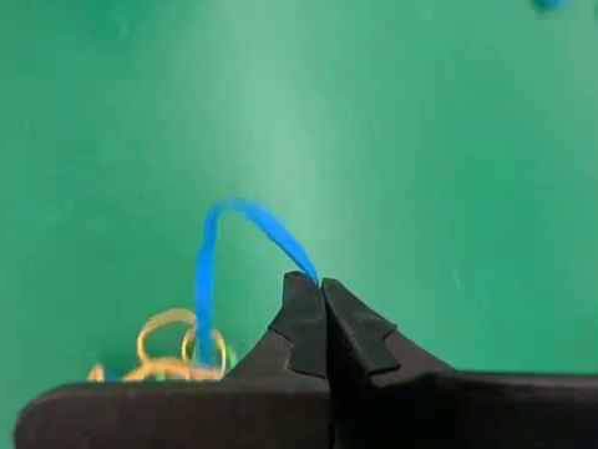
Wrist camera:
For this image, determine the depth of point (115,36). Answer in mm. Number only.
243
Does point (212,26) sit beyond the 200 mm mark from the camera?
Yes
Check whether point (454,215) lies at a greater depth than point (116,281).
Yes
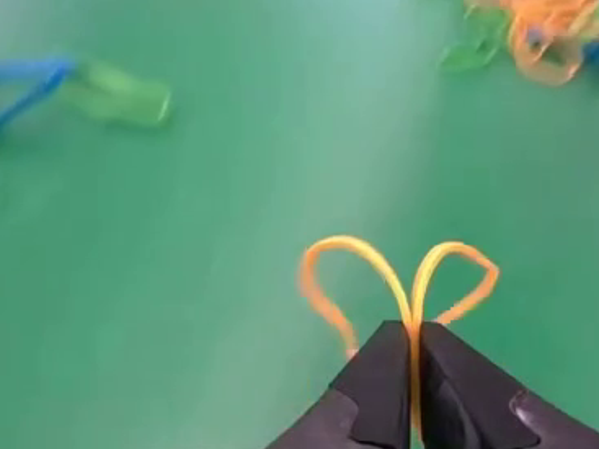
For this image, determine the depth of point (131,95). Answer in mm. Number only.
303
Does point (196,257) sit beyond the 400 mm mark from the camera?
No
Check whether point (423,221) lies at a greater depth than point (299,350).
Yes
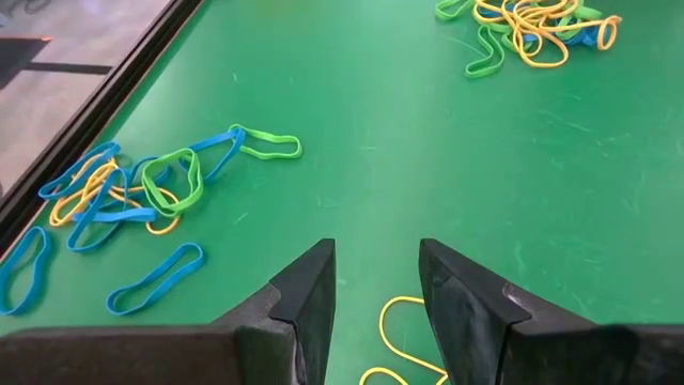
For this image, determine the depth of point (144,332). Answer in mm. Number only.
35
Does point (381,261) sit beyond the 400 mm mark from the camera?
No
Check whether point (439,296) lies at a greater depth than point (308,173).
No
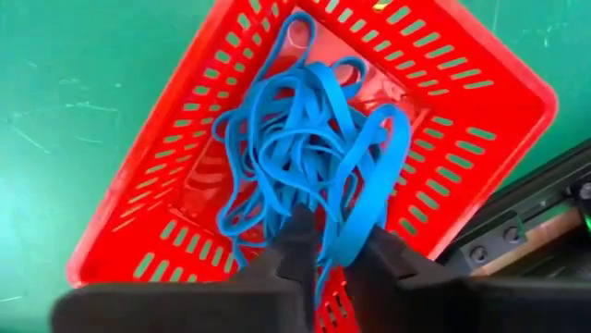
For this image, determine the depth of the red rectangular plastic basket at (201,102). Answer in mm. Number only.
114
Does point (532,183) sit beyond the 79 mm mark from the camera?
Yes
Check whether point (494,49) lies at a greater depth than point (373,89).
No
